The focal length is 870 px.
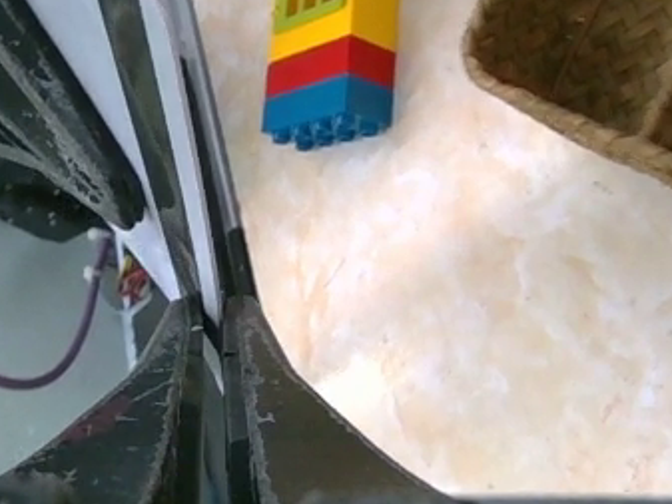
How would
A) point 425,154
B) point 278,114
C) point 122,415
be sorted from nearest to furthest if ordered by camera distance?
point 122,415 < point 425,154 < point 278,114

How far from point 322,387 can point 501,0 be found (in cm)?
21.0

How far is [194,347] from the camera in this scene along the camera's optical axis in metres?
0.116

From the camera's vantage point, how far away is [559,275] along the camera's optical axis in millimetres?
343

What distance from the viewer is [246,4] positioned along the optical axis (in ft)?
1.765

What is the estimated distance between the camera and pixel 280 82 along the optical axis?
17.42 inches

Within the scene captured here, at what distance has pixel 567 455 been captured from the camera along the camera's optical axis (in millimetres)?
330

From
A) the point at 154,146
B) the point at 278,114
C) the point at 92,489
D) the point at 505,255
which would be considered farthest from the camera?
the point at 278,114

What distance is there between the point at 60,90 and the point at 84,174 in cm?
1.5

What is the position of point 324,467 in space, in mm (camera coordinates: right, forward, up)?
(-1, 80, -19)

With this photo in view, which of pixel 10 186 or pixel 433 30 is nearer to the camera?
pixel 433 30

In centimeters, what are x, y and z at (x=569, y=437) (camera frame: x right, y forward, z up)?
(8.4, 33.1, -6.7)

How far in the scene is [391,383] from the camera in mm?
399

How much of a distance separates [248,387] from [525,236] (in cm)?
27.0

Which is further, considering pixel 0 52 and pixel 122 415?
pixel 0 52

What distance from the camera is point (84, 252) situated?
2.093 feet

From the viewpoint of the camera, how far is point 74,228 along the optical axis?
1.573 feet

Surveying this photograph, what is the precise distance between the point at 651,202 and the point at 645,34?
2.47 inches

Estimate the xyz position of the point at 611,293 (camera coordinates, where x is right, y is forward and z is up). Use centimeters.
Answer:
(9.9, 32.6, -1.5)

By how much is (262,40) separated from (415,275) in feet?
0.662

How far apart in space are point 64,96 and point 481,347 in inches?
10.41

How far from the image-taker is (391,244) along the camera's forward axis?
41.1cm

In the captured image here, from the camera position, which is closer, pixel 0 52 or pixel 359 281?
pixel 0 52
